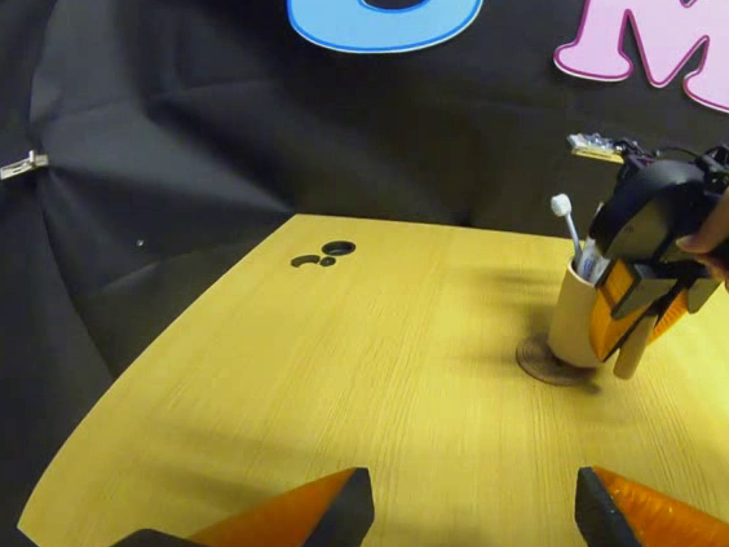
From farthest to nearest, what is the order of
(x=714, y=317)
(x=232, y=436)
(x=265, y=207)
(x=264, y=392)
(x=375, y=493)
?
(x=265, y=207) → (x=714, y=317) → (x=264, y=392) → (x=232, y=436) → (x=375, y=493)

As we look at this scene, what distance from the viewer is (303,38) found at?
0.54 metres

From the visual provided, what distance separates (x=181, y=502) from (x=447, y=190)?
0.61 metres

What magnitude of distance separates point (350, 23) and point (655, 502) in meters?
0.66

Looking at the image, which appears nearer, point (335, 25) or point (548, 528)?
point (548, 528)

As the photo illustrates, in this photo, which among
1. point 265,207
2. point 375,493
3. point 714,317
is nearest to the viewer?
point 375,493

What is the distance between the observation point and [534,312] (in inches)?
18.75

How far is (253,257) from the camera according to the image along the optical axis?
0.63 meters

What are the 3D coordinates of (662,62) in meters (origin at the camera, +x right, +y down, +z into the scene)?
(0.399, -0.370, 0.414)

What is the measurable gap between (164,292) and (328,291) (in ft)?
1.09

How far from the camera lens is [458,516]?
0.804ft

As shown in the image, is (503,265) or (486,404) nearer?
(486,404)

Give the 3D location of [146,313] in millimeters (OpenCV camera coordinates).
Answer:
(-377, 67, 632)

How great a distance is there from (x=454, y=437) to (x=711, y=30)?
0.71 meters

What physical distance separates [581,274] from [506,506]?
0.23 m

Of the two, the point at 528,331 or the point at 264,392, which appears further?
the point at 528,331

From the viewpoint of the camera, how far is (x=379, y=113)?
1.963ft

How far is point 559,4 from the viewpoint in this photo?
41.7cm

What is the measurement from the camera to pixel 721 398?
0.987 feet

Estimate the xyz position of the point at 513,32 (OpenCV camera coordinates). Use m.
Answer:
(0.178, -0.391, 0.465)

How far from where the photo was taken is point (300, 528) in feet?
0.34

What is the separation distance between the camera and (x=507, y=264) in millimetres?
588

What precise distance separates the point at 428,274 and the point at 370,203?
22.0cm
